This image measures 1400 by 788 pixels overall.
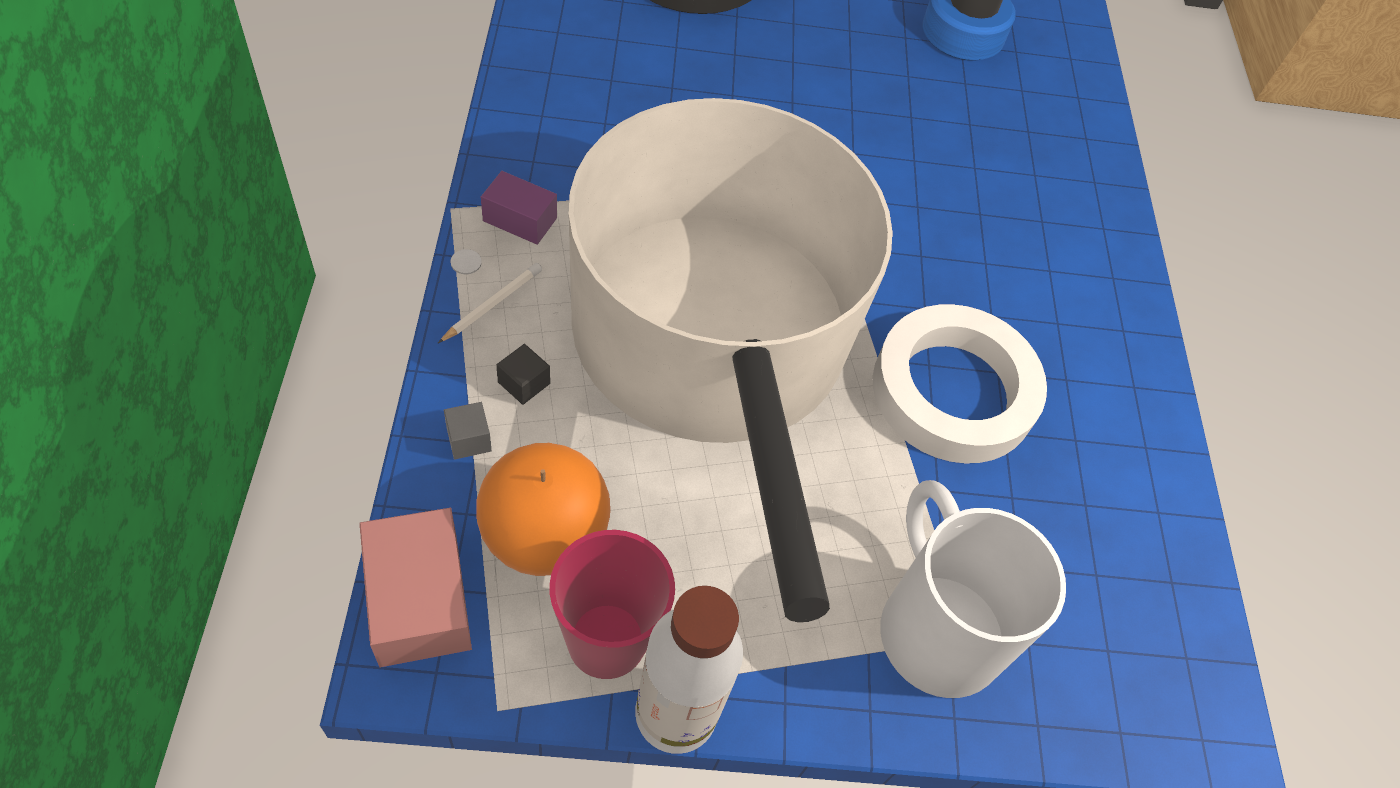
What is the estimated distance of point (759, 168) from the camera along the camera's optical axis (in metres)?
0.765

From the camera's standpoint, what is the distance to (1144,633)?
675 millimetres

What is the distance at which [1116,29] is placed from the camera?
2199mm

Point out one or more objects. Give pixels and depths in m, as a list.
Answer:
- block (414, 587): 0.600 m
- mug (978, 587): 0.666 m

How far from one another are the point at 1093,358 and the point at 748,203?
0.273 meters

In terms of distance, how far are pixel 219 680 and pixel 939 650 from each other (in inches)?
41.06

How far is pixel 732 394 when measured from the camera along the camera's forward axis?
2.171 ft

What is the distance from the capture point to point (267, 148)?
4.583ft

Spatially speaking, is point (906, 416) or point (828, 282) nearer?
point (906, 416)

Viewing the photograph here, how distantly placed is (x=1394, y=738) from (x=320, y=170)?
1.775 m

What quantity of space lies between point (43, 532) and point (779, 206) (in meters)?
0.699

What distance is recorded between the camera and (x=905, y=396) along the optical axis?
721 millimetres

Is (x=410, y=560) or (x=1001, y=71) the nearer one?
(x=410, y=560)

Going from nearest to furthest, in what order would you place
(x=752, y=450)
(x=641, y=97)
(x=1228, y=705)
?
(x=752, y=450) → (x=1228, y=705) → (x=641, y=97)

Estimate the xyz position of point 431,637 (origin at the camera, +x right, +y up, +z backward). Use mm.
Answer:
(-146, -132, -592)

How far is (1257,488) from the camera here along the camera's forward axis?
163.9cm

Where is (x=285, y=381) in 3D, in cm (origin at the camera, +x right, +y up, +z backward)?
(-59.1, 1.8, -155.6)

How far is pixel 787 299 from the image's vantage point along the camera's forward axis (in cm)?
77.9
